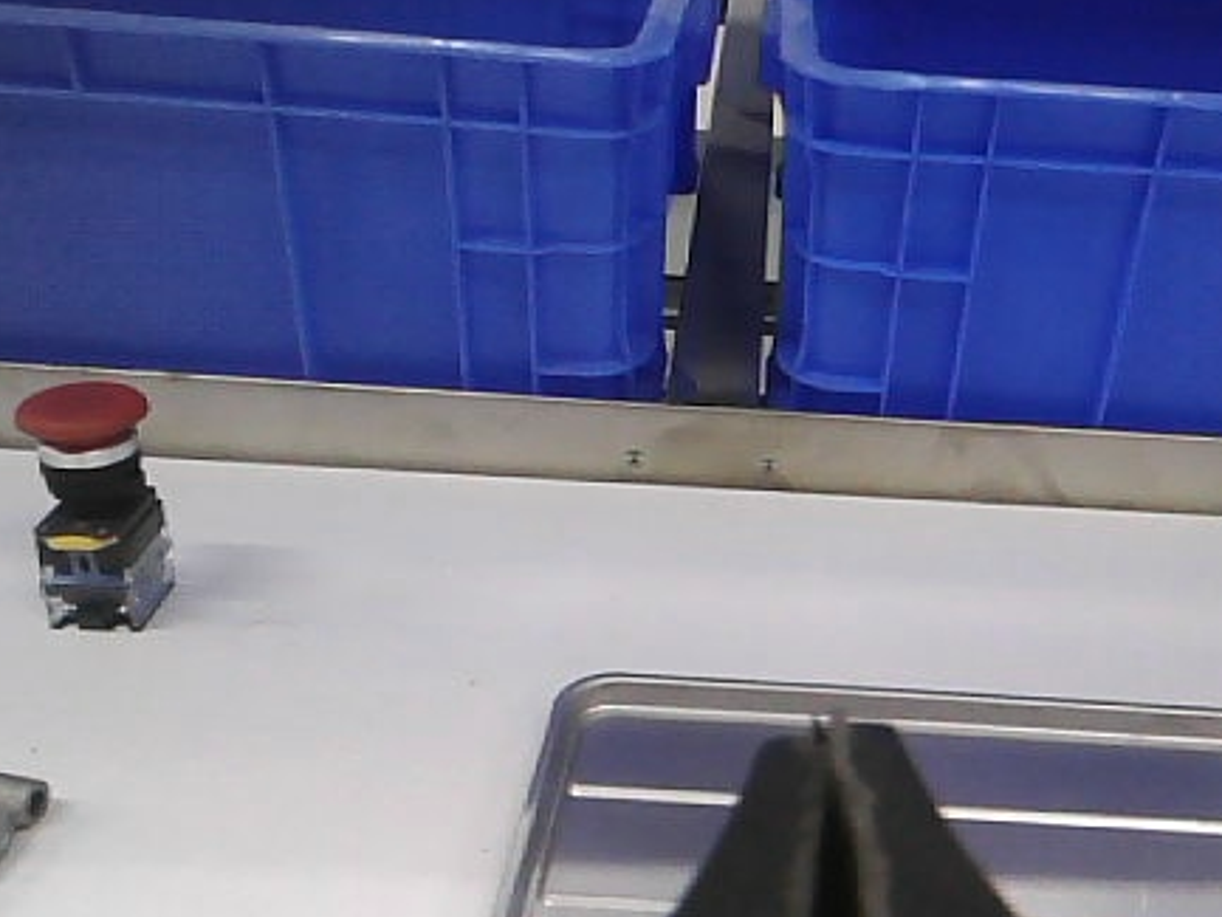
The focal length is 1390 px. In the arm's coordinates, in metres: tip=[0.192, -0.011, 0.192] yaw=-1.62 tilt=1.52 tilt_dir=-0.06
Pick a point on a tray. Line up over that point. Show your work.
Tray: pixel (1152, 884)
Going straight down, the gripper lands: below the image
Gap right in the image: about 0.098 m
Gap up in the image: about 0.212 m
Image right, in the arm's axes = (cos(yaw), sin(yaw)) = (cos(-1.62), sin(-1.62)) = (-0.049, -0.999)
Image up, in the arm's axes = (-sin(yaw), cos(yaw)) = (0.999, -0.049)
Move = gap right * image right + gap up * image up = 0.098 * (-0.049, -0.999) + 0.212 * (0.999, -0.049) = (0.207, -0.108) m
Target = tip + move = (0.192, -0.011) + (0.207, -0.108) = (0.399, -0.119) m
Length of the move = sqrt(0.207^2 + (-0.108)^2) = 0.233 m
Lined up to begin with (within 0.02 m)? 0.233 >= 0.02, so no
